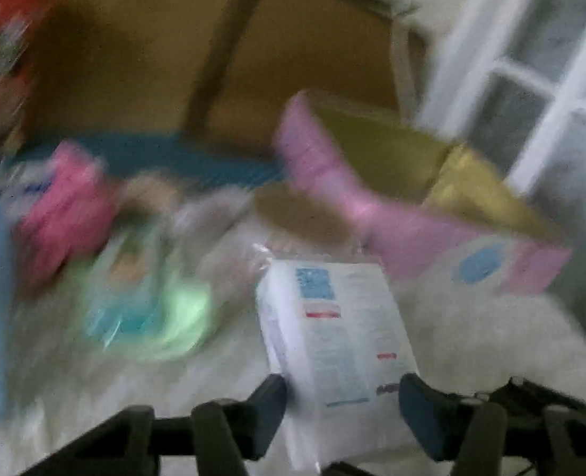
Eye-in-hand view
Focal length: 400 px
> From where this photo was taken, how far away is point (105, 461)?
Point (105, 461) sits about 2.5 inches away.
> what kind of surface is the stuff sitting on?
a pale, whitish flat surface
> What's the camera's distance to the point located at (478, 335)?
Looks like 11.1 inches.
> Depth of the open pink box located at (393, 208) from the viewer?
I'd estimate 11.2 inches.
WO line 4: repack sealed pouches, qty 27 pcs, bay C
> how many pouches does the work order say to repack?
27 pcs
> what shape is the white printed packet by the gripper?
roughly rectangular block
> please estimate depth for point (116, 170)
Estimated at 13.5 inches.
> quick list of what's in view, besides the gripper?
white printed packet, open box, pink bundle, green and blue items, round brown item
